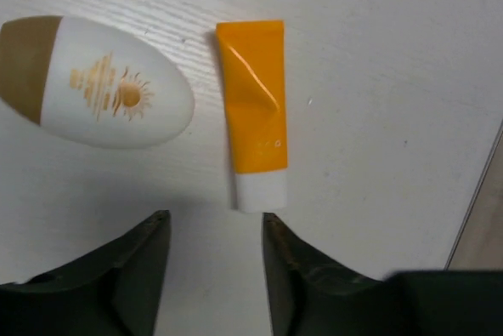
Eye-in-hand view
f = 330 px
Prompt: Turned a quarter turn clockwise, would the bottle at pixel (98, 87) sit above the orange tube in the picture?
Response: yes

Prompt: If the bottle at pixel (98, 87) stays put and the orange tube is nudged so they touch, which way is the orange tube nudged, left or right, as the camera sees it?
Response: left

